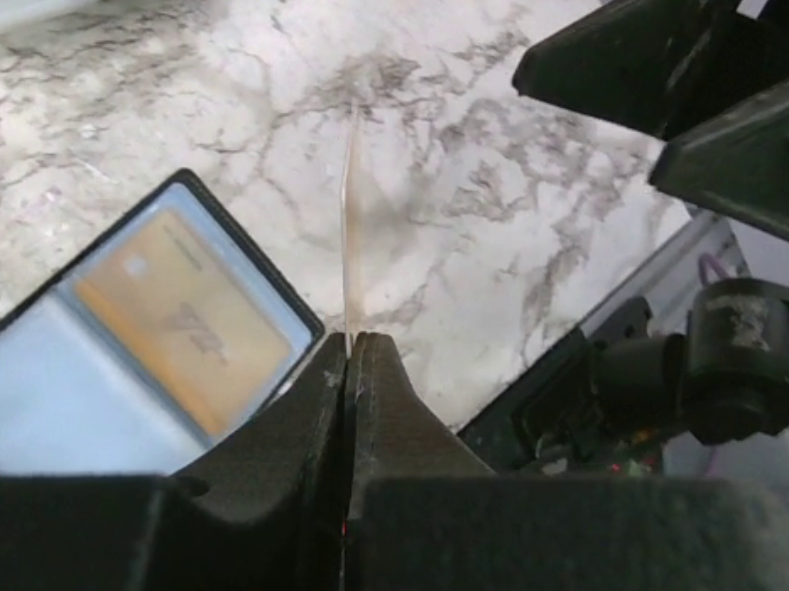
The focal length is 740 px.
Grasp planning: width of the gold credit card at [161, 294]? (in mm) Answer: ~55 mm
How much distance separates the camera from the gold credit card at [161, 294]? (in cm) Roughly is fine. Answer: ~30 cm
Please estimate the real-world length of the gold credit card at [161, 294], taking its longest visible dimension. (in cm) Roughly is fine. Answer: ~9 cm
